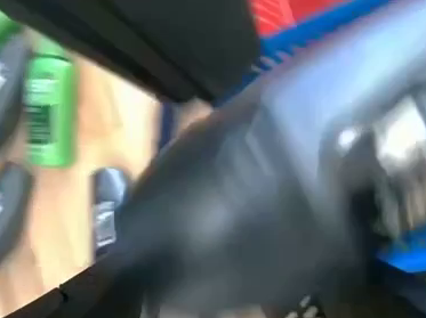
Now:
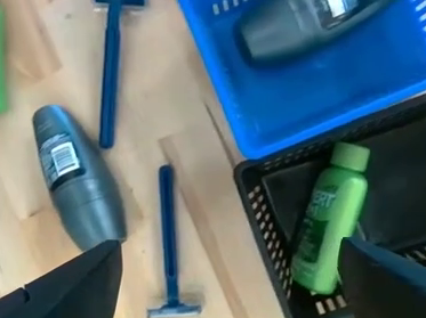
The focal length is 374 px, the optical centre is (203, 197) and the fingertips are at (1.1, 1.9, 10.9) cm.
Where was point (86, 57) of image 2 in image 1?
[144, 118]
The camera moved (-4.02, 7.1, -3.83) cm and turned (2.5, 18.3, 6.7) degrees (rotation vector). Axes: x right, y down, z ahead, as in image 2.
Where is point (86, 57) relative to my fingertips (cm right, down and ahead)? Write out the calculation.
Same point in image 1: (144, 118)
Lens distortion: small
Without the rotation = (144, 118) rotated by (-2.5, -18.3, -6.7) degrees = (2, 143)
Disparity in y = 143 - 57 = 86 px
Pixels from centre = 143 - 197 = -54 px
Depth = (focal length · move down - pixels from centre · move ahead) / disparity = (374 · 7.1 - (-54) · (-3.83)) / 86 = (2655.4 - 206.82) / 86 = 2448.58 / 86 = 28.5 cm
Right of the camera ≈ -9.0 cm
Down from the camera ≈ -10.8 cm
From the fingertips = (right, down, depth) - fingertips = (-9.0, -10.8, 28.5) - (1.1, 1.9, 10.9) = (-10.1, -12.7, 17.6) cm
Between the fingers? no
